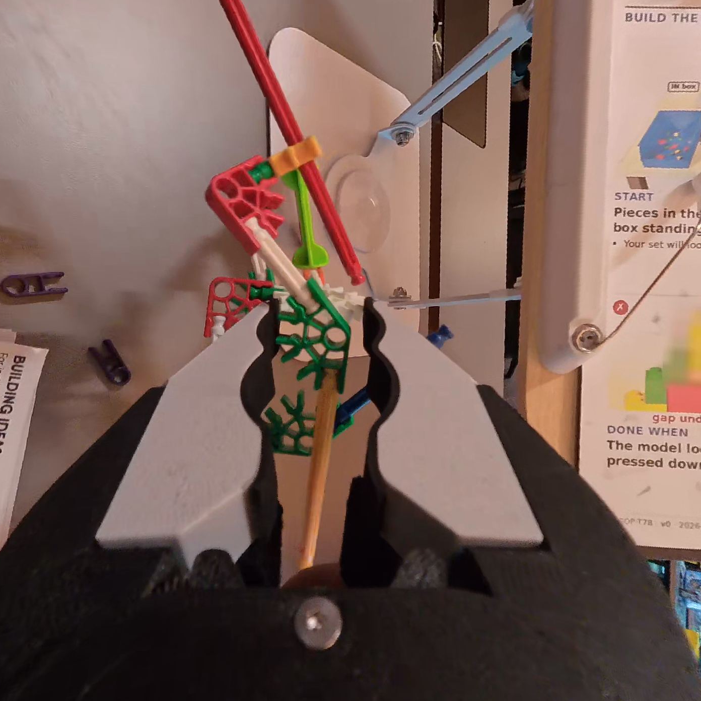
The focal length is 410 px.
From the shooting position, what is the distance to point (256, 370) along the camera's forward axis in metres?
0.099

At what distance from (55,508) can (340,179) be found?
28.5cm

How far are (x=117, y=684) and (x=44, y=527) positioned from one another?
0.099 ft

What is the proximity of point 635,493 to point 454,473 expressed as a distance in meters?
0.158

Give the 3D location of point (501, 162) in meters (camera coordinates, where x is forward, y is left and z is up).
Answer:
(0.513, -0.184, 0.234)

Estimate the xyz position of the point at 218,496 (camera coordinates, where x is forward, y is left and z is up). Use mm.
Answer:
(67, 22, -24)

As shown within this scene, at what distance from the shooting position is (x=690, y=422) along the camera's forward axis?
0.188m

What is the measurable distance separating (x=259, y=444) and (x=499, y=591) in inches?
1.77

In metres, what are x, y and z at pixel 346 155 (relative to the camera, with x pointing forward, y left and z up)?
(0.309, 0.004, 0.150)

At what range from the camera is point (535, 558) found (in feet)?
0.208

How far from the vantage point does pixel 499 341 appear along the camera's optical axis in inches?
20.76

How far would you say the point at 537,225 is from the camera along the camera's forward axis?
189mm

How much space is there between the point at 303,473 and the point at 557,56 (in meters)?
0.275

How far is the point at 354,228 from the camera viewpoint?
0.308 meters

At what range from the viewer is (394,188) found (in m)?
0.350

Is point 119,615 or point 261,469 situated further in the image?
point 261,469

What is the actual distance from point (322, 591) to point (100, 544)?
3.5cm

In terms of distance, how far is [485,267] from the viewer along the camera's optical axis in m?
0.493

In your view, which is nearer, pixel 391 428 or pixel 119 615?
pixel 119 615

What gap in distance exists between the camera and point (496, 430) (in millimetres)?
84
